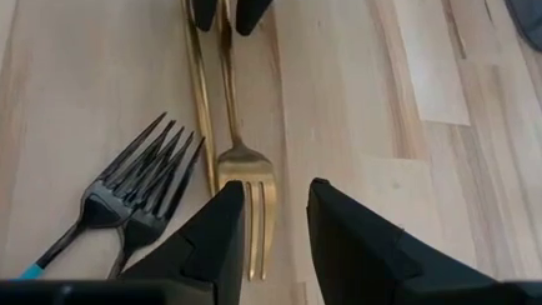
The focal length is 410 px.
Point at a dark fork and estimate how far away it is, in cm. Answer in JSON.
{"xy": [140, 231], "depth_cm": 17.3}
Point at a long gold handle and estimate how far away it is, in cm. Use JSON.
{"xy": [190, 30], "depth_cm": 22.2}
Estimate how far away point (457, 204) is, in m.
0.236
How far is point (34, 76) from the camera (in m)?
0.186
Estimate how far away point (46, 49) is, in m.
0.193
